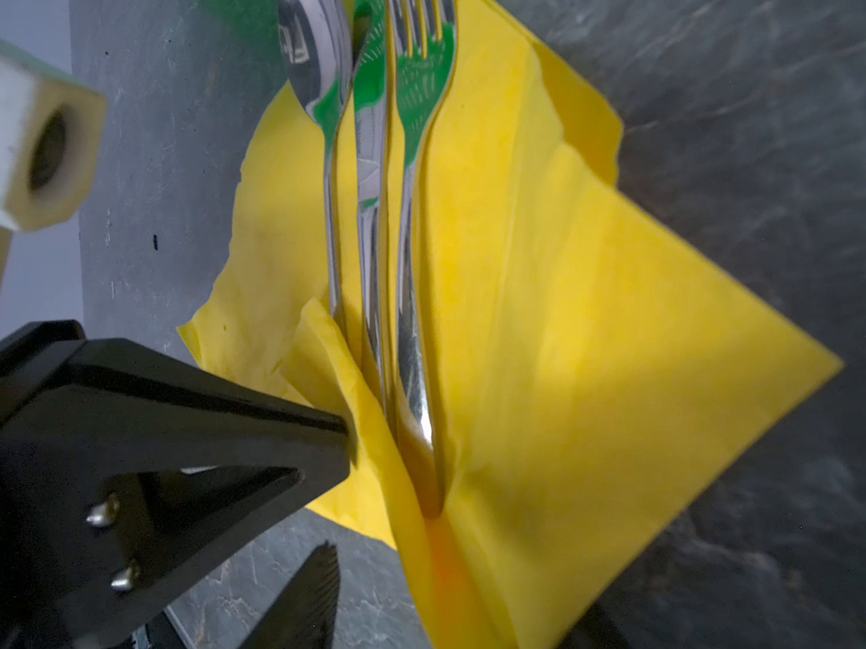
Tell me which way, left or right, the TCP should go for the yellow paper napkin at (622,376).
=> Going by the photo, right.
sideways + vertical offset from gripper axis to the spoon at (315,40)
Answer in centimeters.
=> The alignment correction needed for the spoon at (315,40) in the tool frame is 3.7 cm to the left and 11.1 cm up.
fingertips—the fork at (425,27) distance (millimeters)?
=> Around 135 mm to the fork at (425,27).
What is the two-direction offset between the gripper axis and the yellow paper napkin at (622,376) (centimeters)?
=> The gripper should go 3.9 cm to the right and 4.5 cm up.
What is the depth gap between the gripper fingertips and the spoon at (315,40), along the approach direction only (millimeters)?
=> Approximately 95 mm.
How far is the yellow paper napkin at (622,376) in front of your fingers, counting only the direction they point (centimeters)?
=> Something like 0.7 cm.
